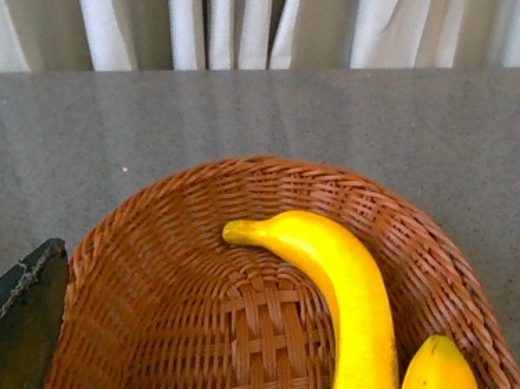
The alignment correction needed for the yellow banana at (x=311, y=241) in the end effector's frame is 29 millimeters right and 162 millimeters down.
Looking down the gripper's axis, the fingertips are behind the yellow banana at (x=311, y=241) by 190 millimeters.
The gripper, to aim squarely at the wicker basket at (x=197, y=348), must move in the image down.
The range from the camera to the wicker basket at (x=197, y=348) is 325 millimeters.
